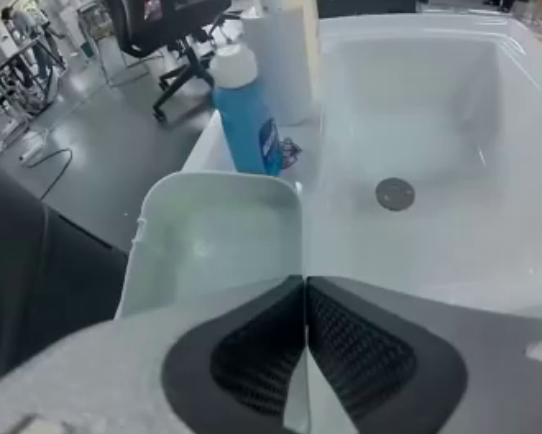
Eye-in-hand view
depth at the surface at column 424, row 242: 0.30 m
the drain near column 395, row 193 distance to camera: 0.34 m
less depth (the pale green plastic cup near column 209, row 237 vs the surface at column 94, row 194): The pale green plastic cup near column 209, row 237
depth of the surface at column 94, row 99: 1.79 m
the surface at column 273, row 56 distance to camera: 0.18 m
range the drain near column 395, row 193 to the pale green plastic cup near column 209, row 237: 0.30 m
